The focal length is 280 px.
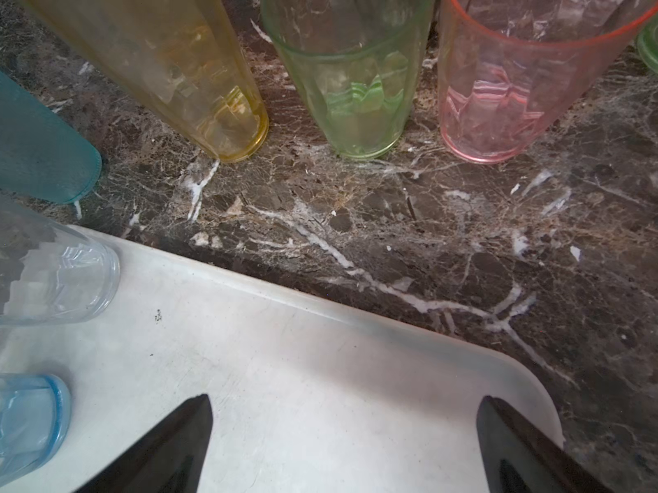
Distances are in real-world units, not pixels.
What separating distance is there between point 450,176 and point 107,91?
33.8 cm

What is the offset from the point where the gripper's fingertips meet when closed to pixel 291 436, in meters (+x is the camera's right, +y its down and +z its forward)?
(-0.025, 0.053, 0.072)

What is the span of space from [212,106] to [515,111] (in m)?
0.174

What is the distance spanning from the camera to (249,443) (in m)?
0.169

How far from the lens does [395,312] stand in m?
0.173

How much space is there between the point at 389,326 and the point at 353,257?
0.050 metres

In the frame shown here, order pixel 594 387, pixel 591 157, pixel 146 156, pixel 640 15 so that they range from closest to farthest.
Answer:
pixel 640 15 → pixel 594 387 → pixel 591 157 → pixel 146 156

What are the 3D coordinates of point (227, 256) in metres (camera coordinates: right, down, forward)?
(-0.076, 0.007, 0.212)

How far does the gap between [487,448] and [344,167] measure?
175 mm

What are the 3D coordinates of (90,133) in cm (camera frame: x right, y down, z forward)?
(-23.0, -10.2, 28.4)

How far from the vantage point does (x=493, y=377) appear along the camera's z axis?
0.147 metres

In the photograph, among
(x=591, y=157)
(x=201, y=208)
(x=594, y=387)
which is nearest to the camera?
(x=594, y=387)

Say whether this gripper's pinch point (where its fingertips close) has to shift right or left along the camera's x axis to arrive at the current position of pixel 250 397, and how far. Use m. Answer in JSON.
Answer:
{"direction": "left", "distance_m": 0.053}

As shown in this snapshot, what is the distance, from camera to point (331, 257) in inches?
7.59

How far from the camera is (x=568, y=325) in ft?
0.492

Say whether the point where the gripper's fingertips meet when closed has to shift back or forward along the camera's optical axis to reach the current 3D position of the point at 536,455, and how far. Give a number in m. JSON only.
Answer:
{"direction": "back", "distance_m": 0.031}

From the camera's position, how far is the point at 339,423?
0.160m

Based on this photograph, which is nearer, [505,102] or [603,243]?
[505,102]

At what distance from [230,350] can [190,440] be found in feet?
0.352

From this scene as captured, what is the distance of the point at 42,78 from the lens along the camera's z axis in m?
0.325

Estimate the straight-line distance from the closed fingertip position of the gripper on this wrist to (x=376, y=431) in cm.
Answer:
8.0

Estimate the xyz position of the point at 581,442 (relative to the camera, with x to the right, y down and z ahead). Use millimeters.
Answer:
(131, 95, 135)

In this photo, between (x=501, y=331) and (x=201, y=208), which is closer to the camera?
(x=501, y=331)

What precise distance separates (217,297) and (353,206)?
11.4 centimetres

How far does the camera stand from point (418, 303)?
0.172 metres

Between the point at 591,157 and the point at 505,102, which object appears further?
the point at 591,157

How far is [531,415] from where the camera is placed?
138 millimetres
